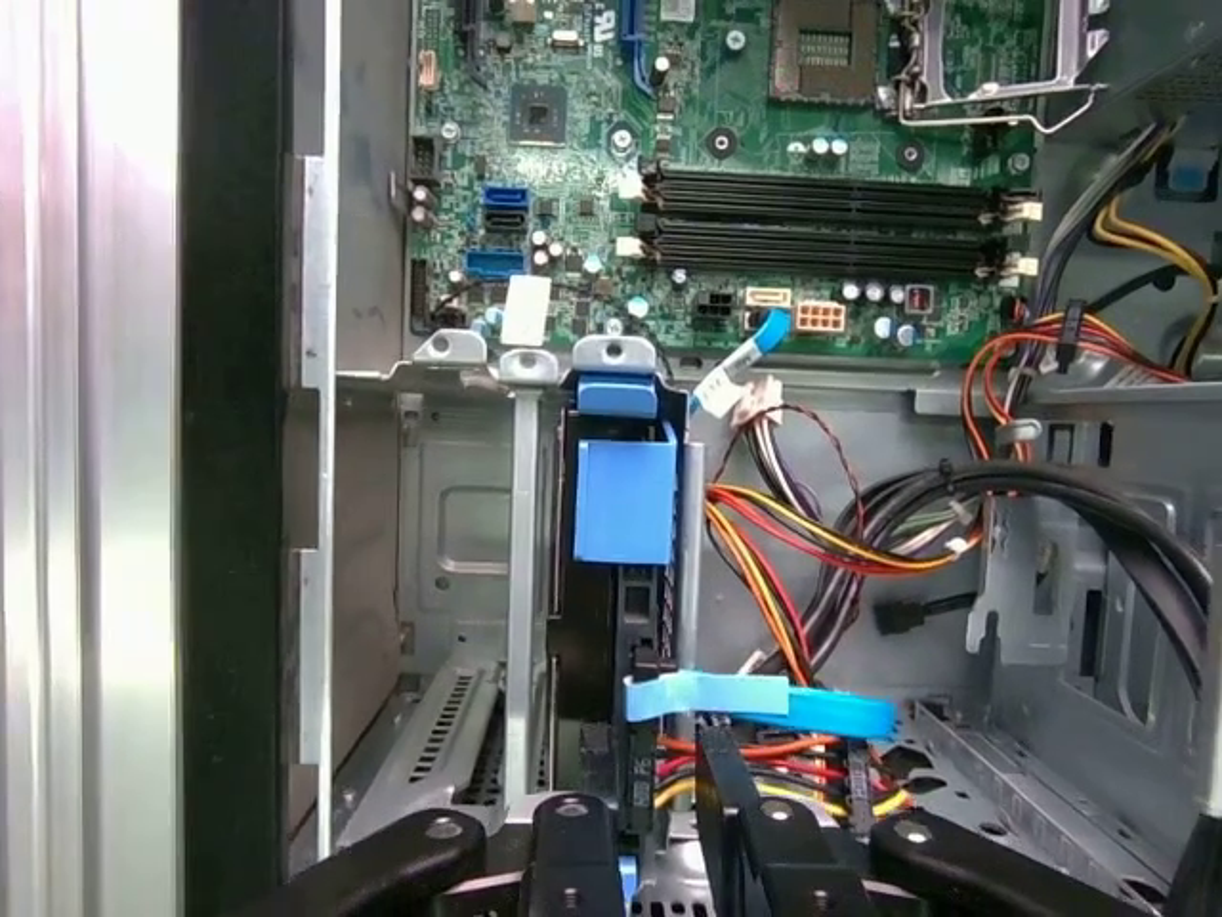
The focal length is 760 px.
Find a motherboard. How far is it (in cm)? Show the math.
Location: (707, 163)
Edge pixels: (408, 168), (1033, 183)
Size in the image = √((1033 - 408)² + (183 - 168)²) = 625 px
Actual size ≈ 24.6 cm
Distance from the camera = focal length × actual size / size in the image = 760 × 24.6 / 625 = 29.9 cm
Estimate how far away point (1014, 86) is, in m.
0.281
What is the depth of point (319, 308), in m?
0.148
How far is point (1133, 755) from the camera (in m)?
0.237
